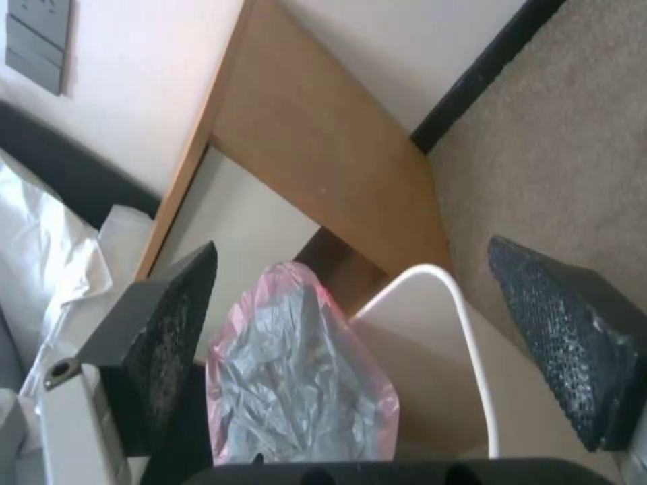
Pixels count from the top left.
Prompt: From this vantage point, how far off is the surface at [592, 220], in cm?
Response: 42.4 centimetres

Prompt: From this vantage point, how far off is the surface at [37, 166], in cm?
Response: 71.4 centimetres

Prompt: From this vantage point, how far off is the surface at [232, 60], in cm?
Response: 41.0 centimetres

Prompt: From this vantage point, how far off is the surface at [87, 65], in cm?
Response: 63.4 centimetres

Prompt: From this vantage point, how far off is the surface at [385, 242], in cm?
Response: 46.9 centimetres

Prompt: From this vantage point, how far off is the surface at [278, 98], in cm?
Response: 44.3 centimetres

